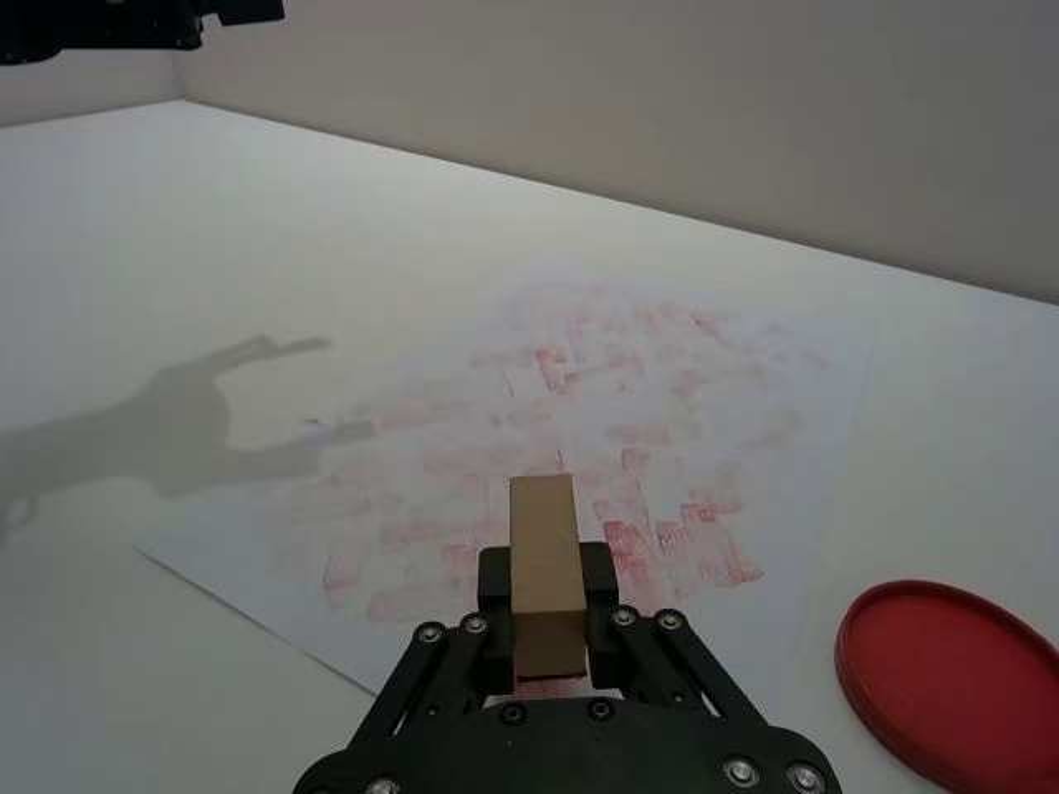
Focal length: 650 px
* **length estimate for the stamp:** 0.050 m
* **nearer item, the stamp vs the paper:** The stamp
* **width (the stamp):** 0.017 m
